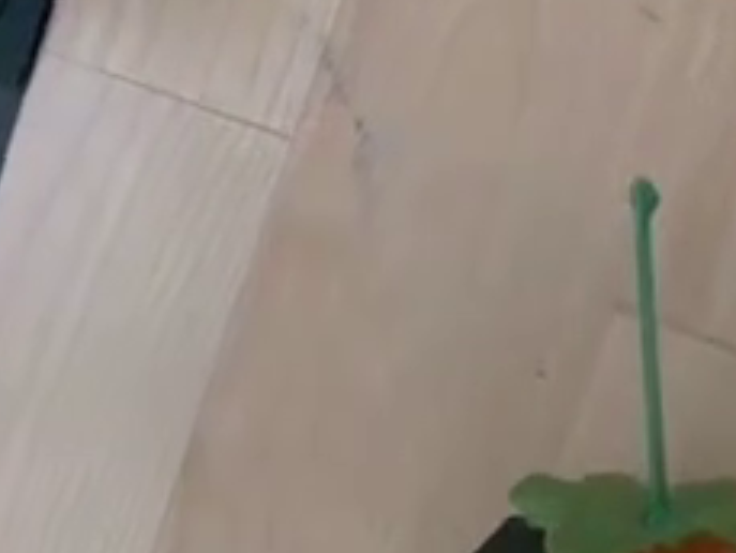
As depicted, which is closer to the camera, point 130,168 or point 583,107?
point 583,107

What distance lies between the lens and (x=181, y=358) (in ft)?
0.458

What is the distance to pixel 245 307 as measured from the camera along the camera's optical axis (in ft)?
0.444

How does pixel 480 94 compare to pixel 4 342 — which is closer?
pixel 480 94

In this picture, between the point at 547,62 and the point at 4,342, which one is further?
the point at 4,342

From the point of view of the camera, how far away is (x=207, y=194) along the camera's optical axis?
14.0 cm

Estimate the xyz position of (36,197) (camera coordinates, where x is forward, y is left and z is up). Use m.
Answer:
(0.153, 0.044, 0.010)

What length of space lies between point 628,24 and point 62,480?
94 millimetres

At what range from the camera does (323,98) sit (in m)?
0.133

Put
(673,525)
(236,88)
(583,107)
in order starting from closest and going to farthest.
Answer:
1. (673,525)
2. (583,107)
3. (236,88)

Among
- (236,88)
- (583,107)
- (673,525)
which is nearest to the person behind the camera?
(673,525)

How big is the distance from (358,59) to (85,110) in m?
0.041

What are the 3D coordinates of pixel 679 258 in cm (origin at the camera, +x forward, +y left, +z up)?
(10.9, -3.4, 0.2)

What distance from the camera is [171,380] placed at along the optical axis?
5.50 inches

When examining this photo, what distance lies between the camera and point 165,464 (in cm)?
13.9

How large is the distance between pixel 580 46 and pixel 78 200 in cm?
7.1

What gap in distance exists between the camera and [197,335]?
0.139 metres

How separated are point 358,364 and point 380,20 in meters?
0.041

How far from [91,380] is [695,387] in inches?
3.18

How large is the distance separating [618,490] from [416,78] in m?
0.054

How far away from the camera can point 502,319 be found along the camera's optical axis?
119 mm

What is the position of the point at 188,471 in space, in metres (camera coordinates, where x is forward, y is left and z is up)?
(0.137, 0.022, -0.025)

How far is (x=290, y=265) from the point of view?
133 mm
